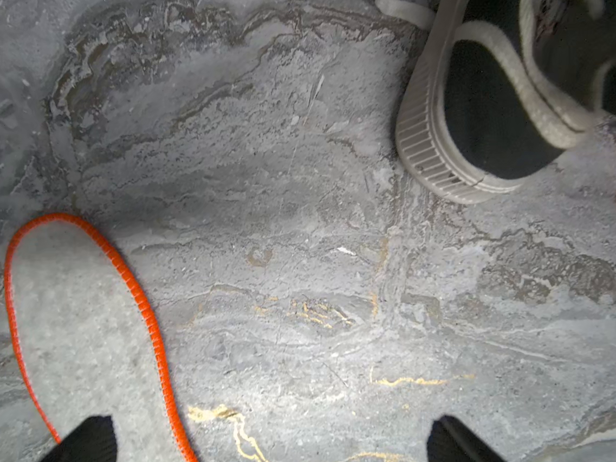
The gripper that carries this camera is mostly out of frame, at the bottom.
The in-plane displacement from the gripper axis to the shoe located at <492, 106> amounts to 10.3 cm to the right and 6.1 cm up.
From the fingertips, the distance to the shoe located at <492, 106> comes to 16.5 cm.
